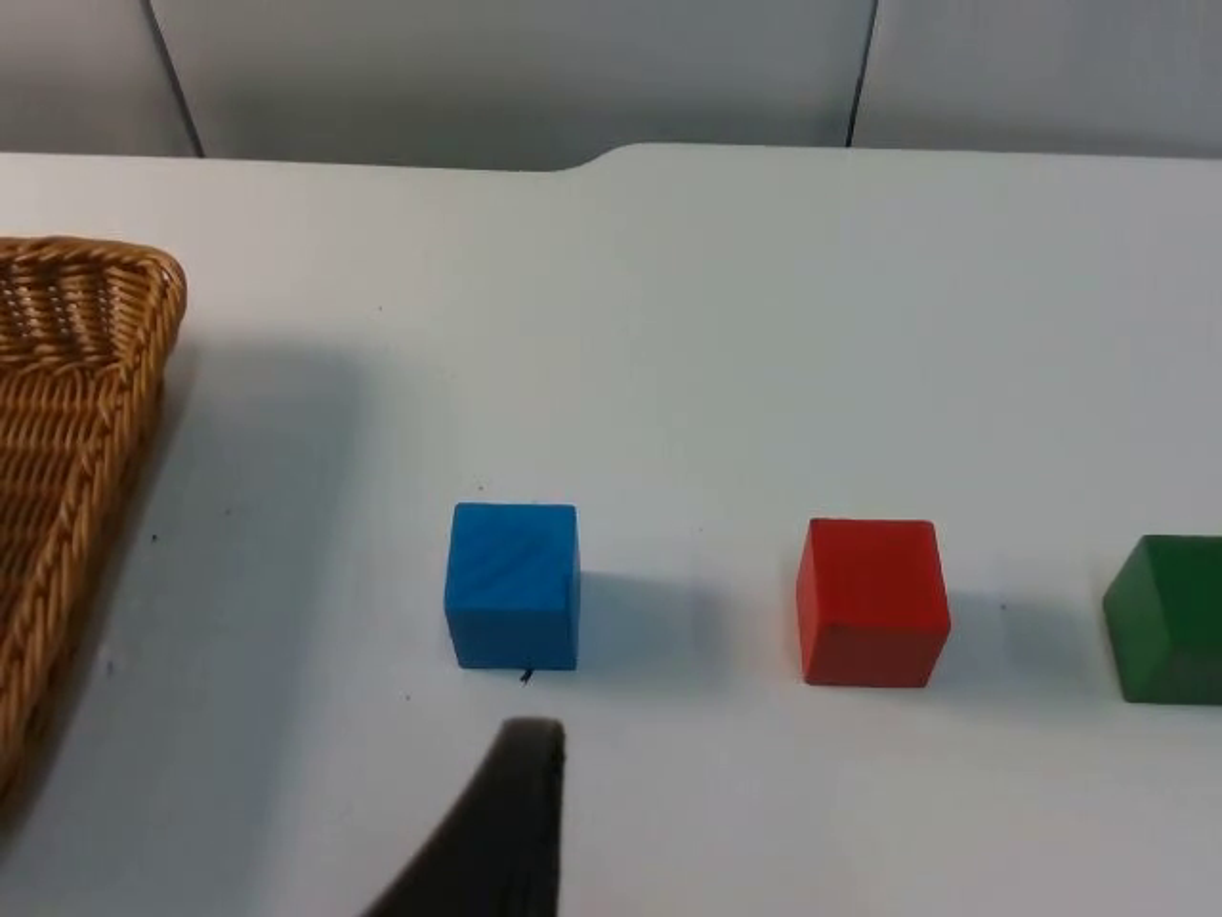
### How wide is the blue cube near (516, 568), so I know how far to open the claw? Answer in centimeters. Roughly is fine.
5

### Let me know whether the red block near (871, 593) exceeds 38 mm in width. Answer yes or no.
Yes.

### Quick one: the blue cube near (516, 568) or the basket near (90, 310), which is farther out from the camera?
basket

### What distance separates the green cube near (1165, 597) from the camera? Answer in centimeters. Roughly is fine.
42

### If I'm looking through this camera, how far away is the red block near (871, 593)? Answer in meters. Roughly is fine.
0.42

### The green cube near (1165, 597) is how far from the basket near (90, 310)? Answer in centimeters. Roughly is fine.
46

